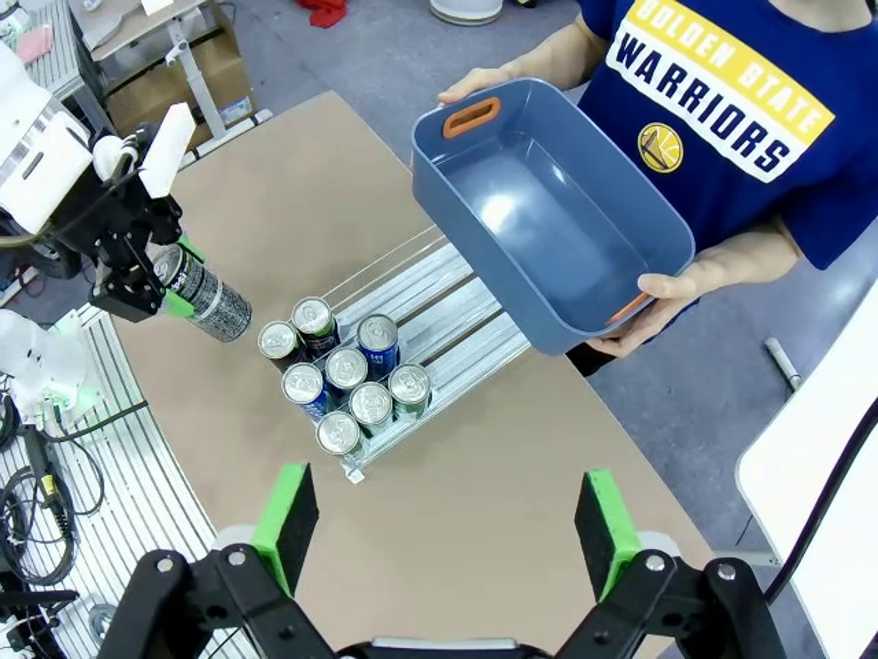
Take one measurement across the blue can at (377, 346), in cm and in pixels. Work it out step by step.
Actual span ≈ 4.6 cm
Opposite edges: (360, 348), (397, 345)
Apparent span = √((397 - 360)² + (348 - 345)²) = 37 px
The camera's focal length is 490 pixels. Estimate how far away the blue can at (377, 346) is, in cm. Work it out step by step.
Distance = focal length · actual span / apparent span = 490 · 4.6 / 37 = 60.9 cm
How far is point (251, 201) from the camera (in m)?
0.832
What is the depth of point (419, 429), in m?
0.717
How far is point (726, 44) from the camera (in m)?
0.387
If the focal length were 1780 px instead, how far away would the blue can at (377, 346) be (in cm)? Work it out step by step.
Distance = focal length · actual span / apparent span = 1780 · 4.6 / 37 = 221.3 cm
